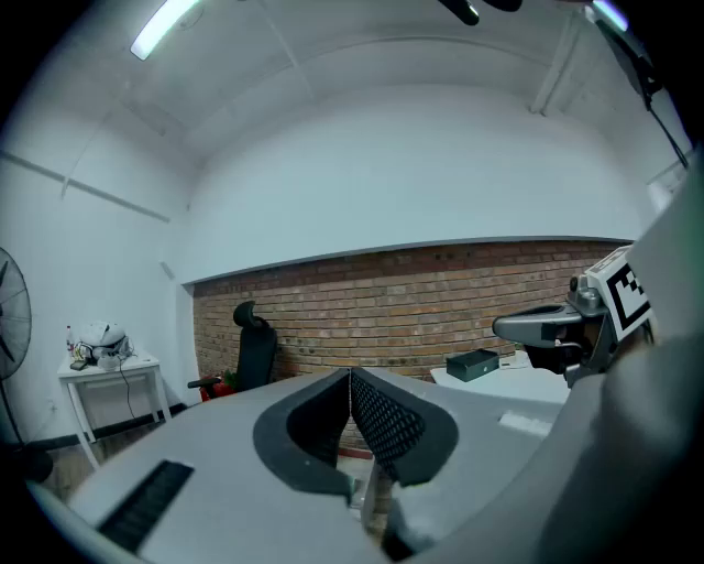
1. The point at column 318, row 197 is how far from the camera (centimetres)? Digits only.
99.3
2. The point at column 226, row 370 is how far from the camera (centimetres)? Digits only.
112.1
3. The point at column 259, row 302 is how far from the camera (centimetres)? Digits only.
120.2
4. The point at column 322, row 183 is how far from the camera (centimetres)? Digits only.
99.8
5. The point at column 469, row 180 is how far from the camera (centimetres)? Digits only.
77.1
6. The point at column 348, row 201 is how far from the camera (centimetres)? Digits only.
94.0
